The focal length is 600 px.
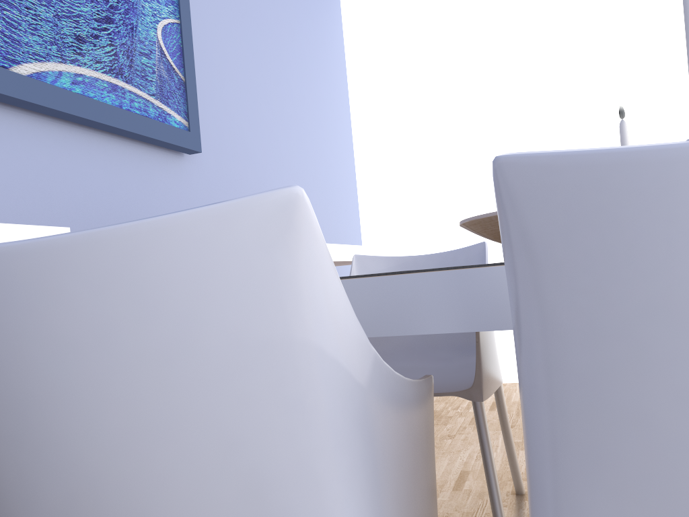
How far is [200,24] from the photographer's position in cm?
227

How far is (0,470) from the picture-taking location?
1.68ft

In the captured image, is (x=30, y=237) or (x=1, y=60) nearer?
(x=30, y=237)

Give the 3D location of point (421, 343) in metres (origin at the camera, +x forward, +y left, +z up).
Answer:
(1.89, -0.24, -0.27)

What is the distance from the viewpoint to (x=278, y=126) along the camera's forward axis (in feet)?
9.34

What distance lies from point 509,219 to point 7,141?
1388mm

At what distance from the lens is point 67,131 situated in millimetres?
1592

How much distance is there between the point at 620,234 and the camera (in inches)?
13.5

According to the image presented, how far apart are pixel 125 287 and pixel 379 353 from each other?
1.52 metres

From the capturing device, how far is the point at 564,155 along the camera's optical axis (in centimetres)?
35

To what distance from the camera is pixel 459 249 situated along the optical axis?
1903mm

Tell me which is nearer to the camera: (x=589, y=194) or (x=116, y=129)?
(x=589, y=194)

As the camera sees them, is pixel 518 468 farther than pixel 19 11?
Yes

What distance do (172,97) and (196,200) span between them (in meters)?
0.37

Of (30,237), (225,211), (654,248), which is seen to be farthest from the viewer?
(30,237)

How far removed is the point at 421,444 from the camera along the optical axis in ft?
2.18

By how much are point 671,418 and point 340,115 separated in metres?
3.53

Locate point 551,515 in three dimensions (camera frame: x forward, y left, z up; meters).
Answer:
(0.41, -0.14, -0.18)

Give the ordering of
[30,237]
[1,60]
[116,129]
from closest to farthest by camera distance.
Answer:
[30,237] < [1,60] < [116,129]

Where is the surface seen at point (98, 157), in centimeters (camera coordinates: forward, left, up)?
(169, 70, 29)

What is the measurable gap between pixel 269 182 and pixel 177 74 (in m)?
0.80

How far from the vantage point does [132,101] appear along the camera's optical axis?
1.75m
